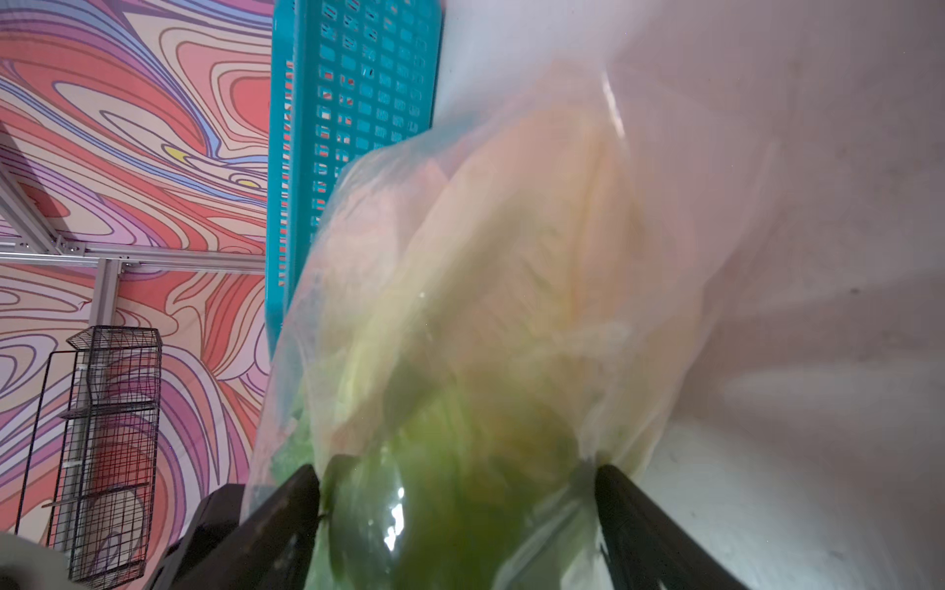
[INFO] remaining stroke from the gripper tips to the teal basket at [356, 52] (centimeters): 21.0
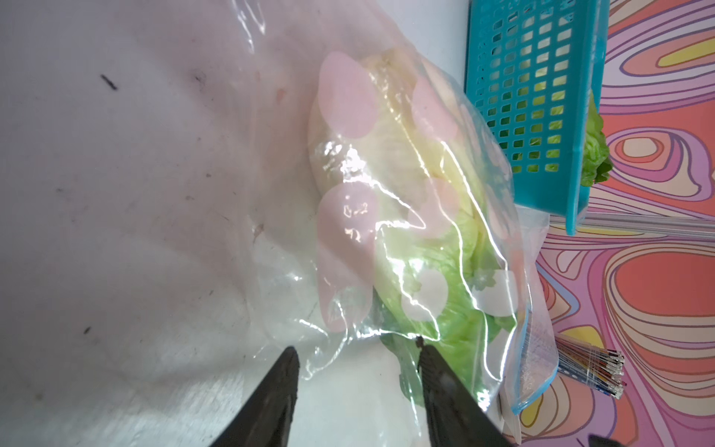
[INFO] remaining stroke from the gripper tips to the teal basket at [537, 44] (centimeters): 18.7
